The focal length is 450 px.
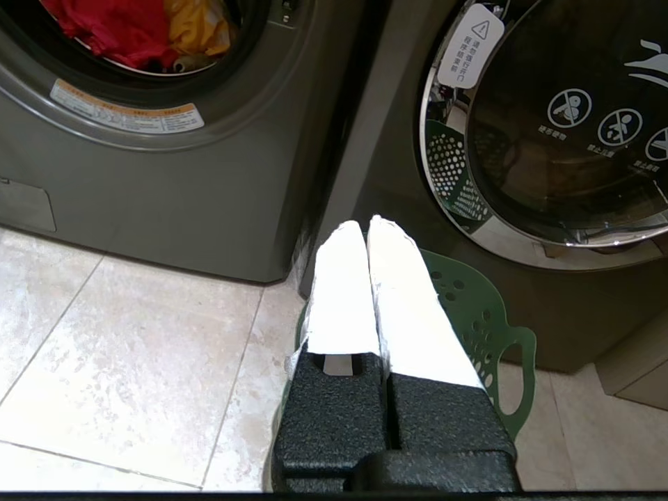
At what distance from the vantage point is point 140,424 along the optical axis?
2.361 ft

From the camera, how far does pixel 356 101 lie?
665 millimetres

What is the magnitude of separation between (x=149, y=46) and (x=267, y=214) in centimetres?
35.0

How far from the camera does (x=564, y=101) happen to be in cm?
58.3

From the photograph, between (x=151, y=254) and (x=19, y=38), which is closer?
(x=19, y=38)

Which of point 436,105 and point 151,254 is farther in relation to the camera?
point 151,254

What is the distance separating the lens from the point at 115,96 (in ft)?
2.321

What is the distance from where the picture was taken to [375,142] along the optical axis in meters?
0.673

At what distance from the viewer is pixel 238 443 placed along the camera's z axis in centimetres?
73.9

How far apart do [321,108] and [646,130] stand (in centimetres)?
44.8

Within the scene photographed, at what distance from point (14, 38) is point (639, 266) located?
3.501 ft

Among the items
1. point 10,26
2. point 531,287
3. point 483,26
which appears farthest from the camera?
point 531,287

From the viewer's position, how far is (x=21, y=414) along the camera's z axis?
68.5 centimetres

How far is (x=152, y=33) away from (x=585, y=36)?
0.666 m

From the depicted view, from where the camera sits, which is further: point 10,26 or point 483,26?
point 10,26

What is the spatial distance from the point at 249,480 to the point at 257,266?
39.2 cm

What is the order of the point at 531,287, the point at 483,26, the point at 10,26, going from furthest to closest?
the point at 531,287
the point at 10,26
the point at 483,26

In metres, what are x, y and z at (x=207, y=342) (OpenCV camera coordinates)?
(-0.243, 0.174, 0.852)

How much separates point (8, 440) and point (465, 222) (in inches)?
30.61

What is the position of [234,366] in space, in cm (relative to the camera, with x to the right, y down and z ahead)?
(-18.6, 21.5, 83.3)

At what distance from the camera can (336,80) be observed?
65.1cm

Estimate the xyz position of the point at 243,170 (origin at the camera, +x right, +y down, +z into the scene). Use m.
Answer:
(-0.152, -0.135, 0.748)

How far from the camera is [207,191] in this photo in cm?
78.2
